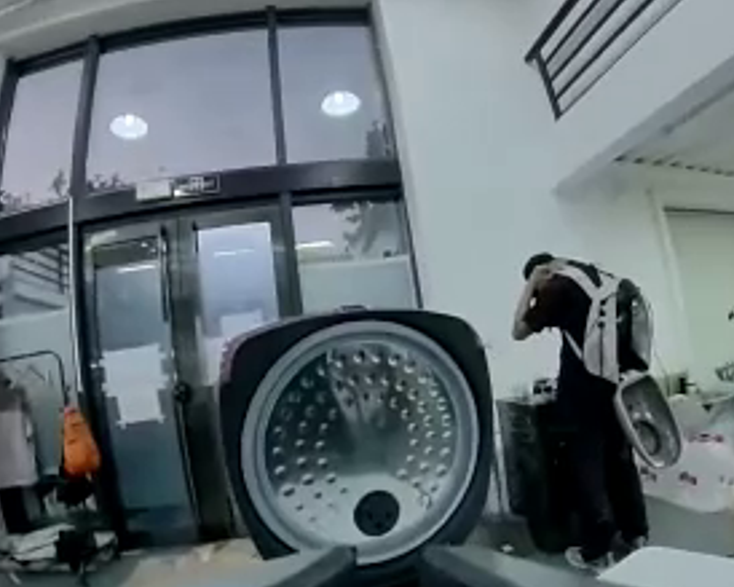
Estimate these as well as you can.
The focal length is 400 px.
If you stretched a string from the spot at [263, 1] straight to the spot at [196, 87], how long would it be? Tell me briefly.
It comes to 1.02 metres.
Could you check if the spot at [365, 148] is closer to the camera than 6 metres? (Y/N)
Y
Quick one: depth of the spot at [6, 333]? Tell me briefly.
About 2.55 metres from the camera.
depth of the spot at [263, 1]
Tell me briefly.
Roughly 3.26 metres from the viewpoint.
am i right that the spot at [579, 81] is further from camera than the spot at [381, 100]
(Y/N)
N
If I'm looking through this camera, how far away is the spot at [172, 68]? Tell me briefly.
Somewhere near 3.16 metres.
